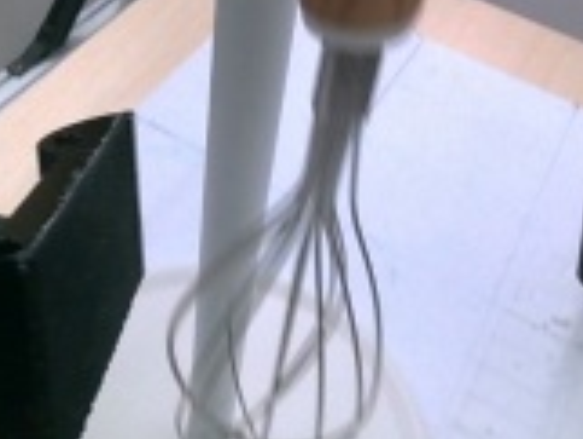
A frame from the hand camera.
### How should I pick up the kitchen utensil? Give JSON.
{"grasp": "Hold it by the handle at the top", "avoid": "Squeezing the thin wires, which could bend"}

### What distance separates point [512, 408] from the camera? A rough figure will do.
approx. 422 mm

### Which object, point [269, 88] or point [396, 324], has more distance to the camera?
point [396, 324]

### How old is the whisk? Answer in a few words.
Can't tell from the photo.

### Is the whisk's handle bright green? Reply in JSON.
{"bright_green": false, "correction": "The visible part of the handle is brown, with a pale end."}

### Give me the depth of point [548, 397]. A rough figure will do.
approx. 429 mm

### Compare the depth of the point at pixel [258, 63] and point [175, 154]; which is closer to the camera?
the point at pixel [258, 63]

